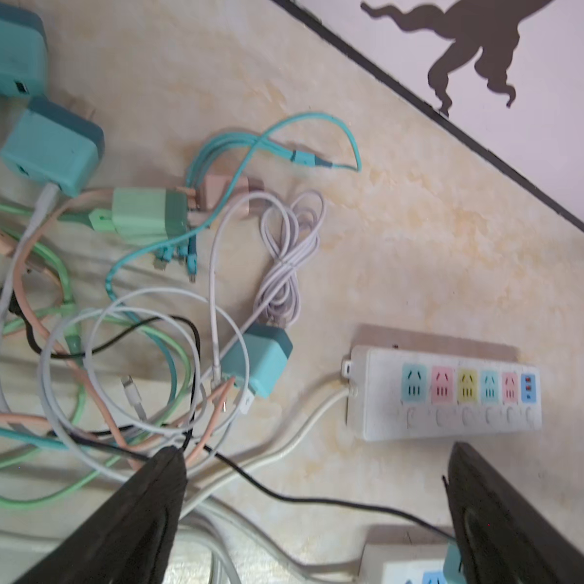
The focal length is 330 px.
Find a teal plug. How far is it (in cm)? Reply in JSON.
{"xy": [53, 151], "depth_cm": 20.6}
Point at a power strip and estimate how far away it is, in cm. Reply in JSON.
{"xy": [416, 394], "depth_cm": 33.1}
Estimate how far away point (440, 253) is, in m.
0.420
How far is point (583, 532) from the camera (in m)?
0.509
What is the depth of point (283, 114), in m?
0.326
